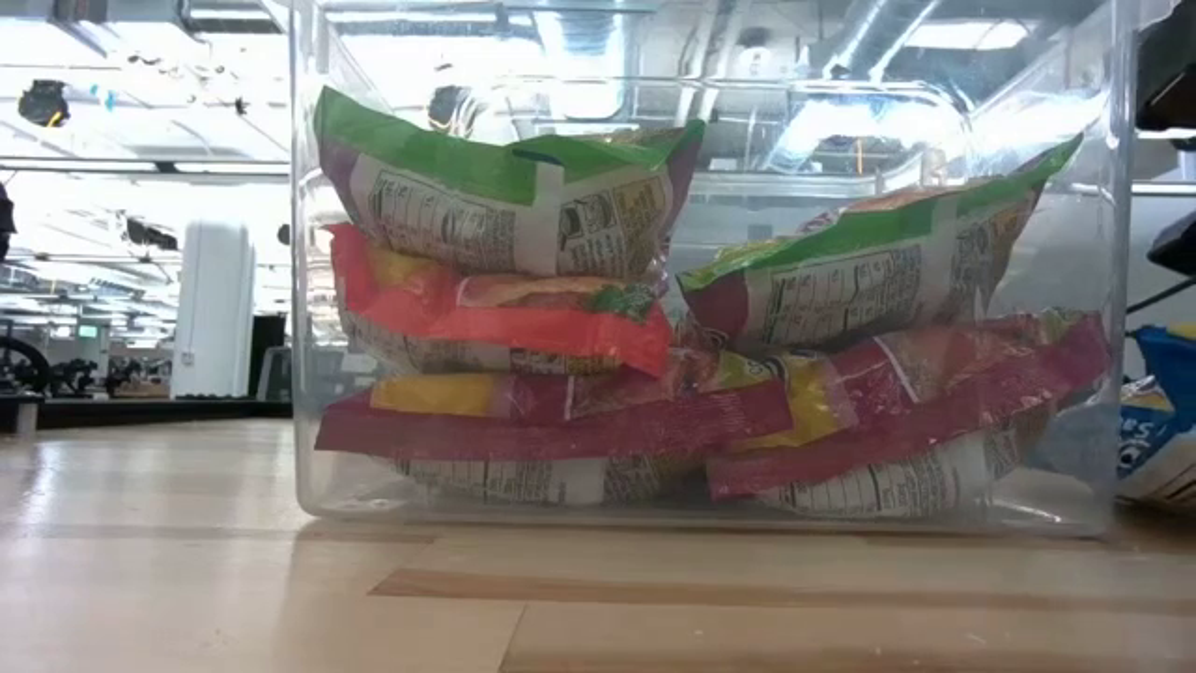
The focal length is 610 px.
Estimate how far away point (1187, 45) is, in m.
0.20
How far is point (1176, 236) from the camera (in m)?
0.26
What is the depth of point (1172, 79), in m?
0.21
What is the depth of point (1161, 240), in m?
0.28
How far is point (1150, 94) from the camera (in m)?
0.22
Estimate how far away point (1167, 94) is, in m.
0.22
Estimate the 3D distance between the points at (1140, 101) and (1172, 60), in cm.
2.0
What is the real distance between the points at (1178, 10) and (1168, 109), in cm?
3.3
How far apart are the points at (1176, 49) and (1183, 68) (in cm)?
1.2
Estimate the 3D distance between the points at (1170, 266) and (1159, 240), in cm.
1.3
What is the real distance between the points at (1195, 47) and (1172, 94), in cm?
2.1
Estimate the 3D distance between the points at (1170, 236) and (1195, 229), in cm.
1.4
